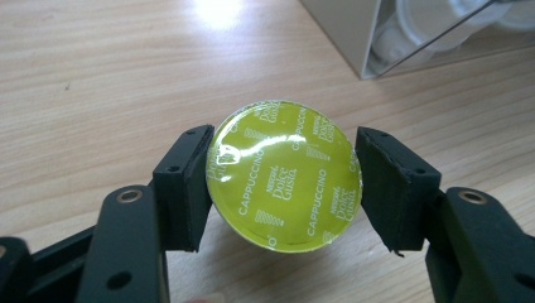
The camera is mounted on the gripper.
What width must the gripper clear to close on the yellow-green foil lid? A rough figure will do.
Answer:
around 0.05 m
